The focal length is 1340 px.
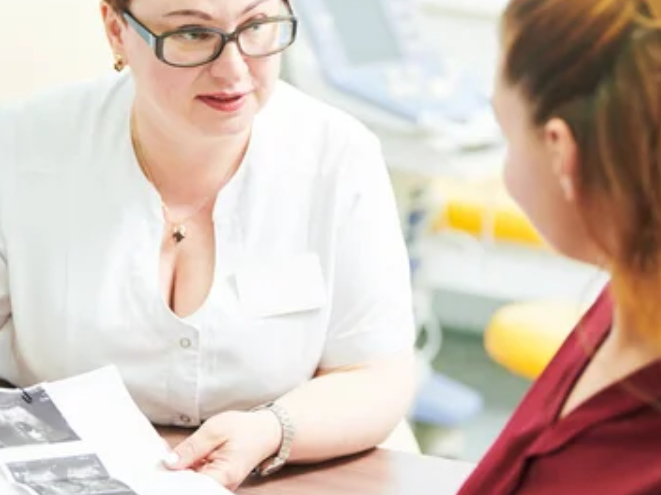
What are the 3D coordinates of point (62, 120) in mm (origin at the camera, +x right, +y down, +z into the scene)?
(-335, -159, 1670)

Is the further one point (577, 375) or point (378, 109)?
point (378, 109)

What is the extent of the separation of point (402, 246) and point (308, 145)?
17 centimetres

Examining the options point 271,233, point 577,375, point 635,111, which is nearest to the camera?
point 635,111

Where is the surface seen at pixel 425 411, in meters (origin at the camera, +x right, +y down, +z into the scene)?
(0.23, 0.40, 3.23)

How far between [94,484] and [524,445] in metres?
0.48

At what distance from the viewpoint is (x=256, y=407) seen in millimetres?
1608

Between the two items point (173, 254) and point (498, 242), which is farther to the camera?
point (498, 242)

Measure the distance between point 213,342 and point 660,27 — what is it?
0.82 m

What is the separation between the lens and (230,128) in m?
1.54

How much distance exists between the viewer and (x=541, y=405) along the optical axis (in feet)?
3.73

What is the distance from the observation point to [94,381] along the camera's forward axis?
5.03ft

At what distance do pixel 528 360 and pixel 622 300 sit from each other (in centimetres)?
184

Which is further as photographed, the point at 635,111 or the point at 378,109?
the point at 378,109

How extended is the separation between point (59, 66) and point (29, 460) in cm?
89

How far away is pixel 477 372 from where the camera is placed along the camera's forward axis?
398cm

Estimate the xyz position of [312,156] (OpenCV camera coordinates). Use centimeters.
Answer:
(-2, -11, 166)

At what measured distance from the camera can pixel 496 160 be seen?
2786 millimetres

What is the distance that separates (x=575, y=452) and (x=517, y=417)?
157 millimetres

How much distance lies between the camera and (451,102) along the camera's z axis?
2842 millimetres

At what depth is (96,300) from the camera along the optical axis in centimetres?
160

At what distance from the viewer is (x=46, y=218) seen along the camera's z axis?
163cm

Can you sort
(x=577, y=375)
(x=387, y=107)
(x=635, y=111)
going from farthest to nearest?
1. (x=387, y=107)
2. (x=577, y=375)
3. (x=635, y=111)
